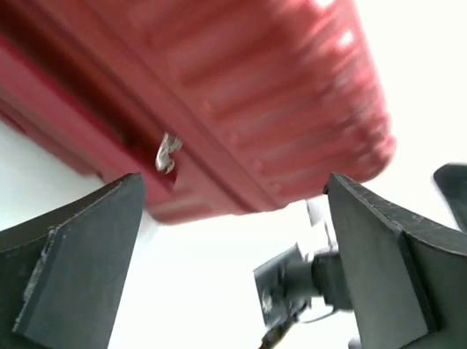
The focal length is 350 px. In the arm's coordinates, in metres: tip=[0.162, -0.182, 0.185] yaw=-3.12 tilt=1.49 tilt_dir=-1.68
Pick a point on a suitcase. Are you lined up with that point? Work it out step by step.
Suitcase: pixel (212, 39)
Spot straight below the gripper: (3, 240)
Gap right in the picture: about -0.015 m (as if seen from straight overhead; perspective puts the point's pixel right of the landing spot)
Gap up in the picture: about 0.076 m
Picture right, in the arm's axes = (cos(yaw), sin(yaw)) = (cos(-3.12), sin(-3.12)) = (-1.000, -0.022)
Picture up, in the arm's axes = (-sin(yaw), cos(yaw)) = (0.022, -1.000)
Move = gap right * picture right + gap up * picture up = -0.015 * (-1.000, -0.022) + 0.076 * (0.022, -1.000) = (0.017, -0.076) m
New position = tip + move = (0.162, -0.182) + (0.017, -0.076) = (0.179, -0.258) m
Distance to move = sqrt(0.017^2 + (-0.076)^2) = 0.078 m
Lined up (within 0.02 m)? 0.078 >= 0.02, so no
